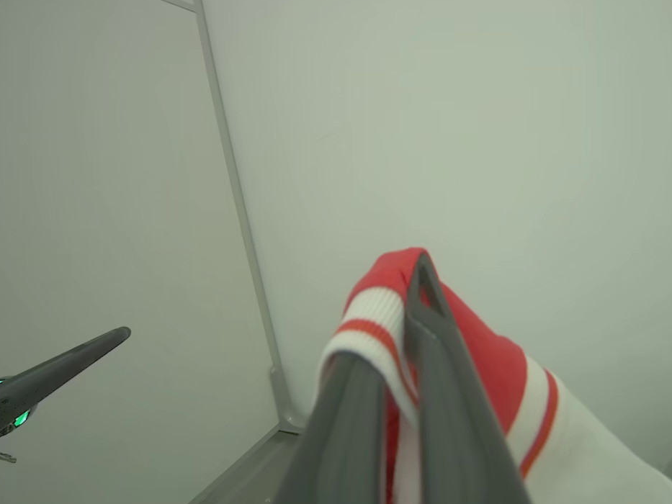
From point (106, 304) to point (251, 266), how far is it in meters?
0.40

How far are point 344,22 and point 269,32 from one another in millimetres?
225

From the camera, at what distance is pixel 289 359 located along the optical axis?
109.0 cm

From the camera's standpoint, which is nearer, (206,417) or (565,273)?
(565,273)

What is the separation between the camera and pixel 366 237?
2.820ft

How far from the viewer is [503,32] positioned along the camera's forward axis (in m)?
0.60

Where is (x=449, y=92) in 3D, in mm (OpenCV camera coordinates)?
(222, -310, 678)

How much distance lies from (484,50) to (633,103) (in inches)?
10.55

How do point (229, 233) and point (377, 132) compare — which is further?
point (229, 233)

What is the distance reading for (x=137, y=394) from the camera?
786 millimetres

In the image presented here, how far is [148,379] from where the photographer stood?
0.81 m

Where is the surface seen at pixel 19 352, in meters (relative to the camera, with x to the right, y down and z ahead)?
(-0.541, 0.173, 0.646)

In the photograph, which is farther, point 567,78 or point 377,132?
point 377,132

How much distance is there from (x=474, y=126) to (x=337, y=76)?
0.34m

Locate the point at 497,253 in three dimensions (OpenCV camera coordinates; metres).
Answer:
(0.329, 0.001, 0.676)

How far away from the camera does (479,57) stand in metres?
0.63

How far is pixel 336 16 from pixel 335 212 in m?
0.42

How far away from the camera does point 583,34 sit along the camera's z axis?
0.53 m

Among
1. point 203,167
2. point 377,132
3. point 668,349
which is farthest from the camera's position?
point 203,167

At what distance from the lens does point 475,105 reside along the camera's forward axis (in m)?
0.65

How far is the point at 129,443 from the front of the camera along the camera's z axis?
754 mm

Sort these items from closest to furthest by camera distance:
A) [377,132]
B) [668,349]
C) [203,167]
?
[668,349]
[377,132]
[203,167]

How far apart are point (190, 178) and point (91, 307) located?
391 mm
